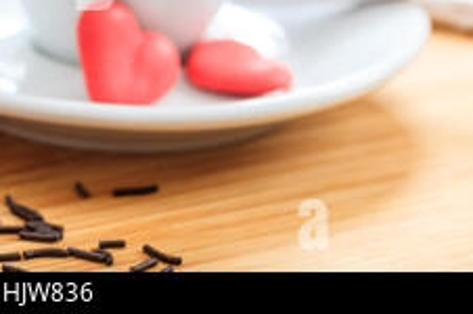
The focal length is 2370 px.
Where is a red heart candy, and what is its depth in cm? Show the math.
Location: (124, 57)
Endpoints: (78, 19), (166, 93)
Size in pixels = √((166 − 78)² + (93 − 19)²) = 115 px
Actual size ≈ 2.3 cm
Depth = focal length × actual size ÷ size in pixels = 2370 × 2.3 ÷ 115 = 47.4 cm
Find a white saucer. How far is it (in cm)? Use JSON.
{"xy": [53, 91], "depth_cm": 49.8}
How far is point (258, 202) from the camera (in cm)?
46.7
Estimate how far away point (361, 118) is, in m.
0.501
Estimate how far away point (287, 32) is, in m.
0.523
